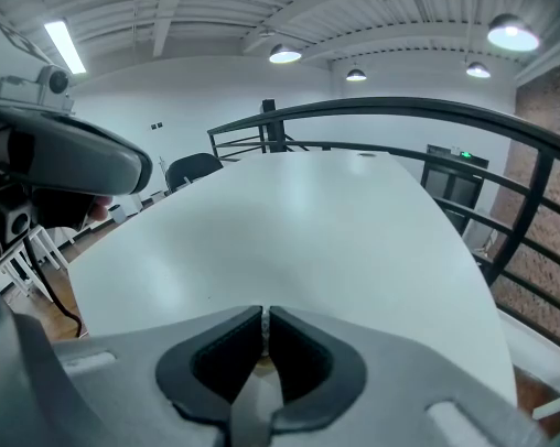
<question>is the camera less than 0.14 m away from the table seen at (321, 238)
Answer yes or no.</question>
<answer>No.</answer>
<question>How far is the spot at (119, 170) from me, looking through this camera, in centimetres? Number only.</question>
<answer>5.9</answer>
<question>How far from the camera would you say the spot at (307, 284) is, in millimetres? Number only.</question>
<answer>143</answer>
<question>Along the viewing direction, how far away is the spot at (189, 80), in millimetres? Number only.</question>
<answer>2462</answer>
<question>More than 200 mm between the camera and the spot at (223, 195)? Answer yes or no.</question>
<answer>Yes.</answer>
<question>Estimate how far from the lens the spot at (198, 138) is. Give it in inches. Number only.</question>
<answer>120.2</answer>
